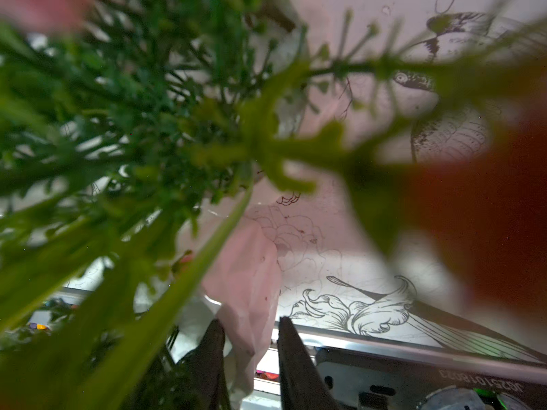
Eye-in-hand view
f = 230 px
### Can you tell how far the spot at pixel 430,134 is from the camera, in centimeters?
It's 14.2 cm away.

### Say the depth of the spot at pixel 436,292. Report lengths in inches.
It's 6.3 in away.

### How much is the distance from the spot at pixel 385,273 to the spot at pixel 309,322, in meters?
Best guess: 0.064 m.

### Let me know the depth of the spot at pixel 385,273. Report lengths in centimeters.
Approximately 16.3 cm.

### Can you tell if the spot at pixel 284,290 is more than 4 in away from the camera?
Yes

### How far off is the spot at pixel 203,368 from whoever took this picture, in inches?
Estimated at 2.7 in.

